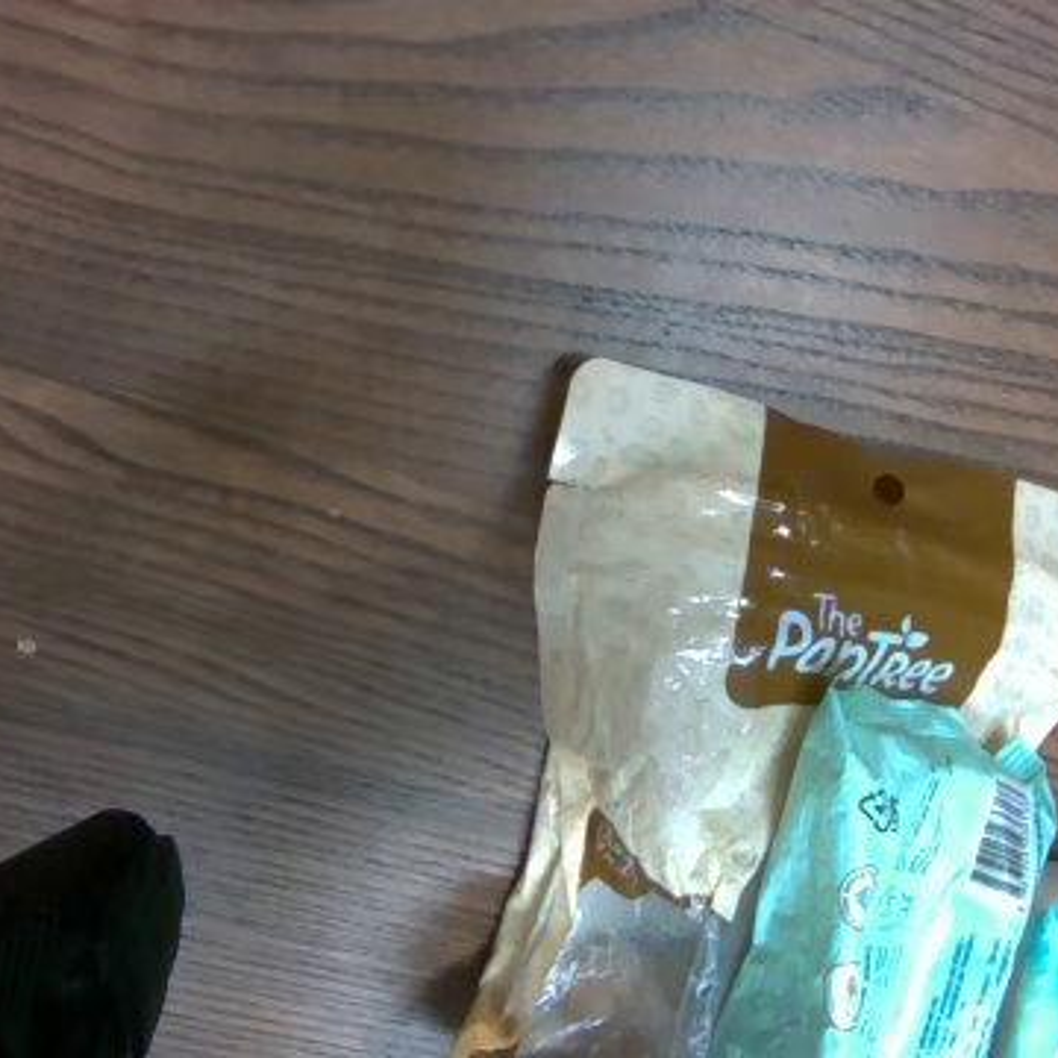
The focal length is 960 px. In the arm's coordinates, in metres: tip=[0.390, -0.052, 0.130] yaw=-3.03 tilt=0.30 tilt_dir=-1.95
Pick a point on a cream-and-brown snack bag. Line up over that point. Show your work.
Cream-and-brown snack bag: pixel (780, 559)
Going straight down, the gripper lands at: (550, 597)
Error right in the picture ≈ 0.047 m
Error up in the picture ≈ 0.008 m
Picture right, in the arm's axes = (cos(yaw), sin(yaw)) = (cos(-3.03), sin(-3.03)) = (-0.994, -0.111)
Picture up, in the arm's axes = (-sin(yaw), cos(yaw)) = (0.111, -0.994)
Move = error right · picture right + error up · picture up = 0.047 · (-0.994, -0.111) + 0.008 · (0.111, -0.994) = (-0.046, -0.013) m
Target = tip + move = (0.390, -0.052) + (-0.046, -0.013) = (0.344, -0.065) m
Distance to move = √((-0.046)² + (-0.013)²) = 0.048 m
Lined up to begin with (within 0.02 m)? 0.048 ≥ 0.02, so no
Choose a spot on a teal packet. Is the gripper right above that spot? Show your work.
Teal packet: pixel (915, 836)
Going straight down, the gripper lands at: (550, 597)
Error right in the picture ≈ 0.075 m
Error up in the picture ≈ -0.050 m
Picture right, in the arm's axes = (cos(yaw), sin(yaw)) = (cos(-3.03), sin(-3.03)) = (-0.994, -0.111)
Picture up, in the arm's axes = (-sin(yaw), cos(yaw)) = (0.111, -0.994)
Move = error right · picture right + error up · picture up = 0.075 · (-0.994, -0.111) + (-0.050) · (0.111, -0.994) = (-0.080, 0.041) m
Target = tip + move = (0.390, -0.052) + (-0.080, 0.041) = (0.310, -0.011) m
Distance to move = √((-0.080)² + 0.041²) = 0.090 m
Lined up (within 0.02 m)? 0.090 ≥ 0.02, so no
